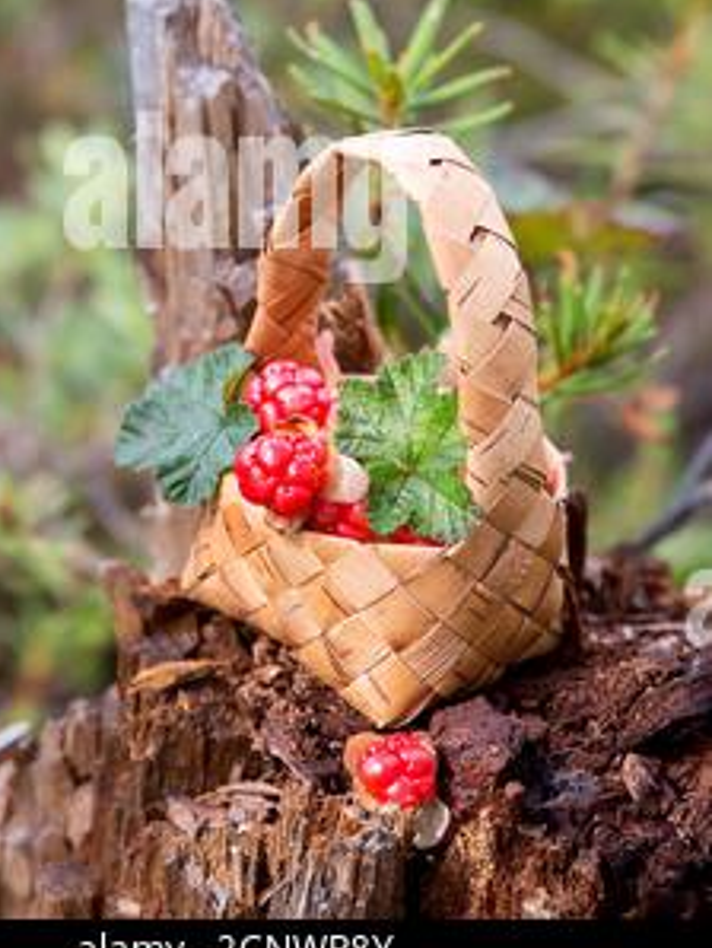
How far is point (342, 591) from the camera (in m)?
0.88
